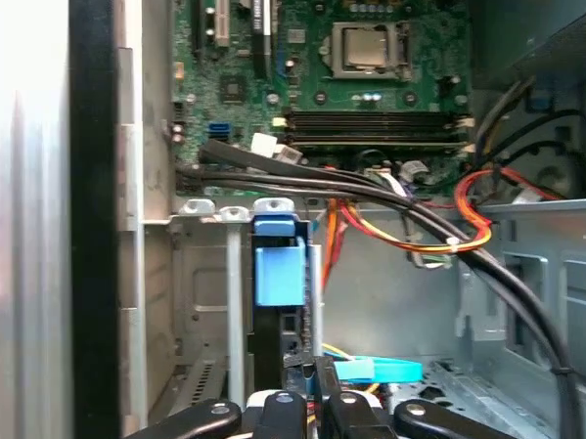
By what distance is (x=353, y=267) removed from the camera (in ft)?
1.100

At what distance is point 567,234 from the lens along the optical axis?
0.729 ft

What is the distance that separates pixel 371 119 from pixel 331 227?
0.108 meters

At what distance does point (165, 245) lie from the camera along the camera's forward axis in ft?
0.983

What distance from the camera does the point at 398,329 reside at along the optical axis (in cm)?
33.7

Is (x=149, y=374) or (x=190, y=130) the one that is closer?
(x=149, y=374)

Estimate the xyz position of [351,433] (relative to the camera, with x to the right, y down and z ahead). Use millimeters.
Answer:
(13, 49, 88)

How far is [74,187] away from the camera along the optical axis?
0.490 ft

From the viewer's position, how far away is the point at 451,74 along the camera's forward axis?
1.066 ft

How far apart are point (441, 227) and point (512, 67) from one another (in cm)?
14.2

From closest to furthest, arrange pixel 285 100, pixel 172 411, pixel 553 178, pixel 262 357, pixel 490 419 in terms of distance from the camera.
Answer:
pixel 262 357
pixel 172 411
pixel 490 419
pixel 285 100
pixel 553 178

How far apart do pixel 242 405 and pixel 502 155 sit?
286 mm

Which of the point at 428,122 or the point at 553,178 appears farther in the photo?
the point at 553,178

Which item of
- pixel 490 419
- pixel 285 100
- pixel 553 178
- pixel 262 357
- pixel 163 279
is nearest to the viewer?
pixel 262 357

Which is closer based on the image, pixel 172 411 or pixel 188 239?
pixel 172 411

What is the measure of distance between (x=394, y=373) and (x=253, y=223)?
0.090m

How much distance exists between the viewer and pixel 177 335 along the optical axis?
318mm

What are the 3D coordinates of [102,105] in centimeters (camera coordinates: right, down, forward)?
(-7.5, -4.5, 15.0)

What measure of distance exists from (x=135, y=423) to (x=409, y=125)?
276 millimetres

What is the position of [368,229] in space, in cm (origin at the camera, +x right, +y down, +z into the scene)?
(4.9, 0.6, 25.2)

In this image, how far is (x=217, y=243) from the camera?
0.323m

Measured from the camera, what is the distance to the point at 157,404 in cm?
24.1

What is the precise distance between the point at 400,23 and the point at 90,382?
0.329 m
